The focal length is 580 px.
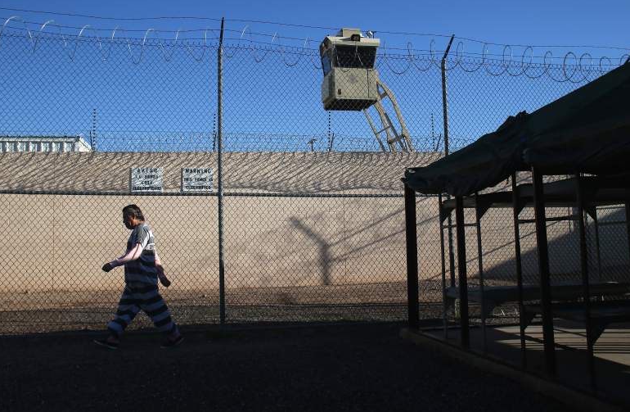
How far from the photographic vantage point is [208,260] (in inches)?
476

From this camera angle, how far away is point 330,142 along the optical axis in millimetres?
12109

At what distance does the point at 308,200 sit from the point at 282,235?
955 millimetres

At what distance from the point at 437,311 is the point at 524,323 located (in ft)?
11.7

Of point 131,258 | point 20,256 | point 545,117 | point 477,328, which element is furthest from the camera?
point 20,256

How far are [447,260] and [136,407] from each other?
406 inches

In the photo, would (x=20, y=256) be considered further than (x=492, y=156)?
Yes

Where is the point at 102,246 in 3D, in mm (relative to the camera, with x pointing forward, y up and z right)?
(11756, -826, -4289)

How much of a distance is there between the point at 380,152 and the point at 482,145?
8410 millimetres

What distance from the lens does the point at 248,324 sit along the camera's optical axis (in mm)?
6946

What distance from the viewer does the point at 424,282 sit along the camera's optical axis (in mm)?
12505

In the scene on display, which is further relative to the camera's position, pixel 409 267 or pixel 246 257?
pixel 246 257

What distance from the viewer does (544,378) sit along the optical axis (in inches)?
162

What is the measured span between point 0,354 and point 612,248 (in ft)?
41.8

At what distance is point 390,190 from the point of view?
1297cm

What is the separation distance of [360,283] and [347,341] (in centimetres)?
639

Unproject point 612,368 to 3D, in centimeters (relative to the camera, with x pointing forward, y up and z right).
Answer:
(453, -126, 232)

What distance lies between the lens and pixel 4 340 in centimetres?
617

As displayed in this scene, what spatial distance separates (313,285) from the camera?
40.5 ft

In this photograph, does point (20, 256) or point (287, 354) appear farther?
point (20, 256)

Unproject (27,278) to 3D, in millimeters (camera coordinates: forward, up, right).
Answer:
(11258, -1408, -5562)

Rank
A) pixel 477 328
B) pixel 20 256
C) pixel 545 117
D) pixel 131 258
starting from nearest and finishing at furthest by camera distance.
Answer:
pixel 545 117 → pixel 131 258 → pixel 477 328 → pixel 20 256

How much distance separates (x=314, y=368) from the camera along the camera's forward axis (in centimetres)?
499
